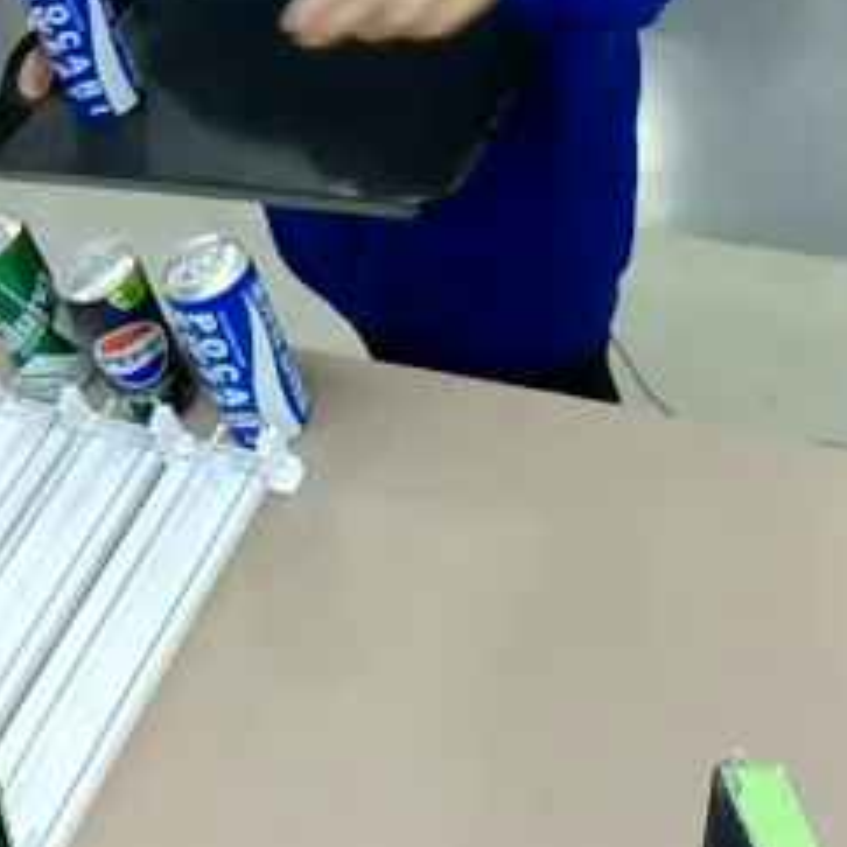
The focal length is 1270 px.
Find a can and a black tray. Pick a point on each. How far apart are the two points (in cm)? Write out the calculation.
Can: pixel (218, 299), depth: about 67.2 cm
Black tray: pixel (372, 131), depth: about 74.2 cm
Offset across the image: about 13.3 cm
Depth offset = 74.2 - 67.2 = 7.0 cm
Distance = sqrt(offset across the image^2 + depth offset^2) = sqrt(13.3^2 + 7.0^2) = 15.0 cm
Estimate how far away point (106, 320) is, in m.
0.72
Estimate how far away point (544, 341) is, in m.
1.05
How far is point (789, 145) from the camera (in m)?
2.16
